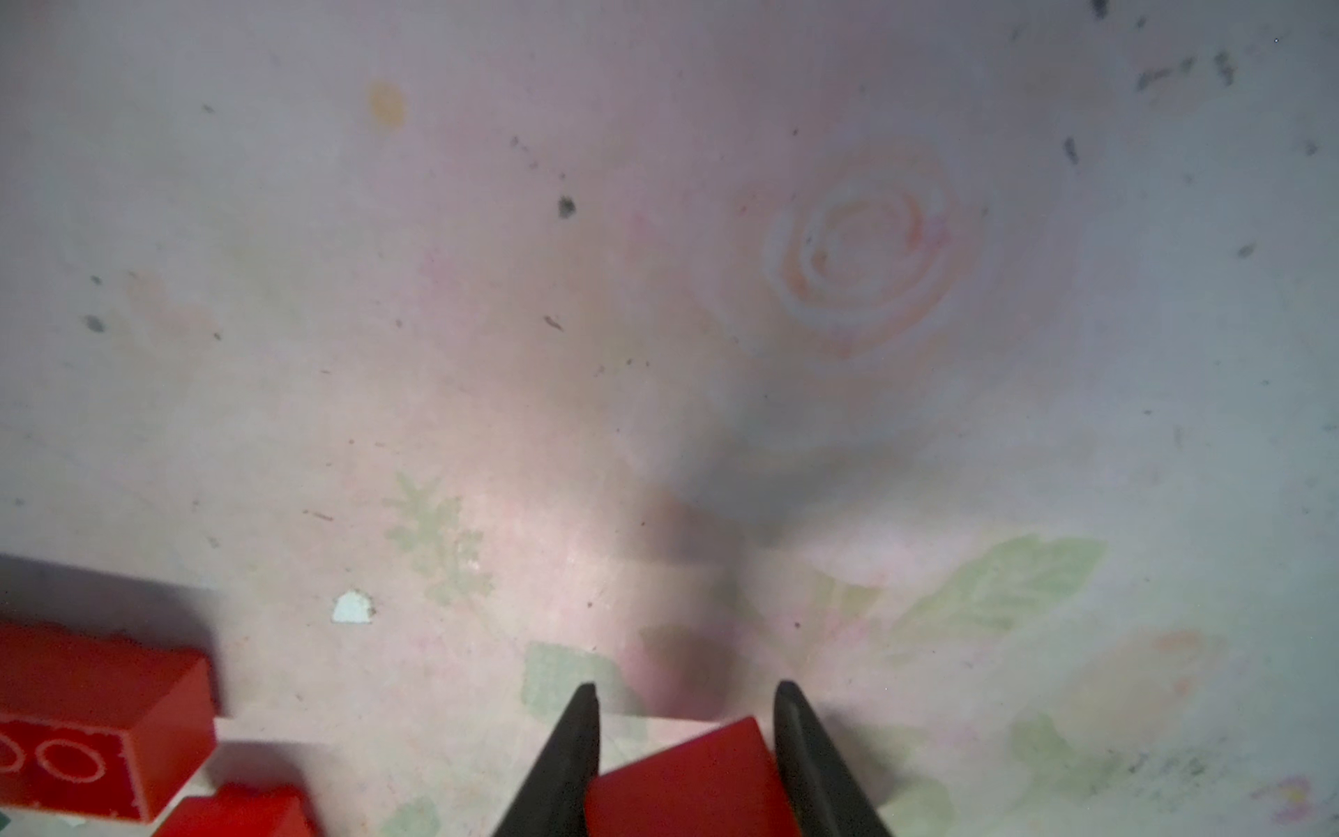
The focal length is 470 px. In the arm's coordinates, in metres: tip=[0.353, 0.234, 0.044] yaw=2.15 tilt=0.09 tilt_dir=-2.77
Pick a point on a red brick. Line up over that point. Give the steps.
Red brick: at (689, 782)
Going straight down, the gripper lands at: (679, 702)
Gap right in the image ≈ 0.001 m
Gap up in the image ≈ 0.002 m
Image right, in the arm's axes = (cos(yaw), sin(yaw)) = (cos(2.15), sin(2.15)) = (-0.547, 0.837)
Image up, in the arm's axes = (-sin(yaw), cos(yaw)) = (-0.837, -0.547)
Move = gap right * image right + gap up * image up = 0.001 * (-0.547, 0.837) + 0.002 * (-0.837, -0.547) = (-0.002, 0.000) m
Target = tip + move = (0.353, 0.234) + (-0.002, 0.000) = (0.351, 0.234) m
Length of the move = sqrt((-0.002)^2 + 0.000^2) = 0.002 m
Already lined up (within 0.02 m)? 0.002 < 0.02, so yes
